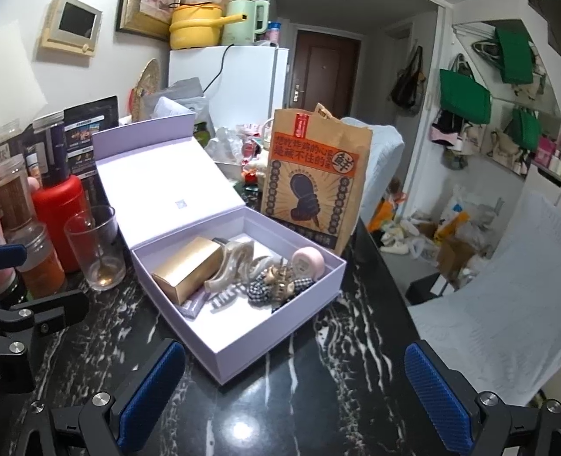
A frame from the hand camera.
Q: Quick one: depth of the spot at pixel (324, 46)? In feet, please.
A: 10.6 ft.
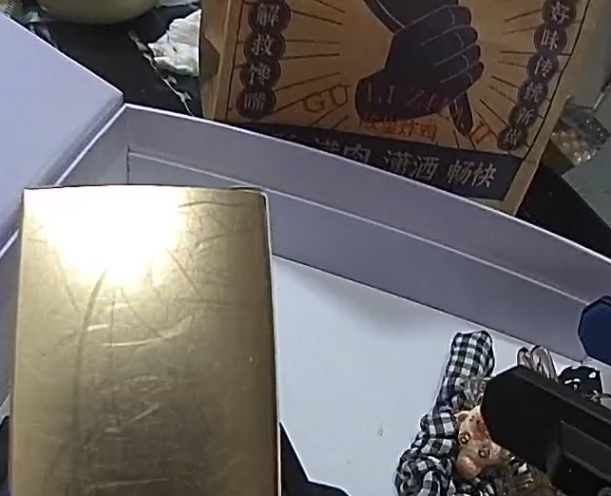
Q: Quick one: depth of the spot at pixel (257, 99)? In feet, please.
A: 0.7 ft.
